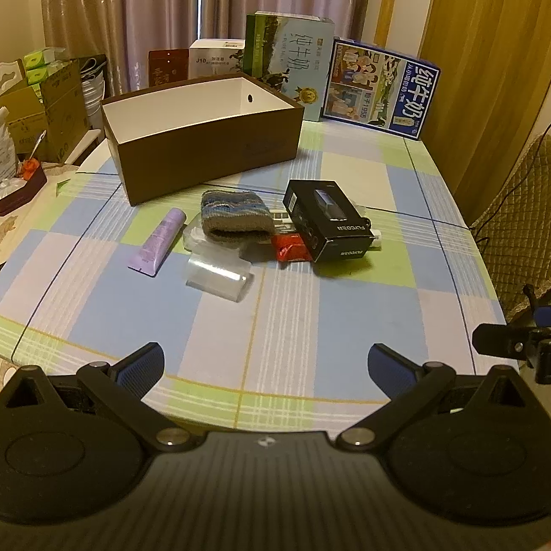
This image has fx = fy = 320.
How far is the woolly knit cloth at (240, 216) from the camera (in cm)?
41.1
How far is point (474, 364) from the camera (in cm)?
34.8
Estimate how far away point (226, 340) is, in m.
0.35
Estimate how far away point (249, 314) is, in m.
0.38
